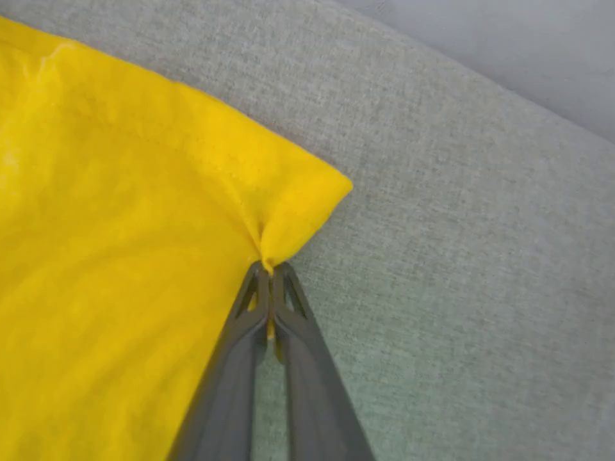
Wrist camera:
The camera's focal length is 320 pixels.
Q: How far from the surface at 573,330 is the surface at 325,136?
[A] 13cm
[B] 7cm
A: A
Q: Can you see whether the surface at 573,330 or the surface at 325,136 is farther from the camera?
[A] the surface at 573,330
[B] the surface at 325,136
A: A
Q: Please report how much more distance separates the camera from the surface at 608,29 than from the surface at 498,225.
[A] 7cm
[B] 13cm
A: A
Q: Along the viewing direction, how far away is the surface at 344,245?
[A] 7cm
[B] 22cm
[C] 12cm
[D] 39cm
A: C
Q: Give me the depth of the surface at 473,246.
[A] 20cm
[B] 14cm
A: B
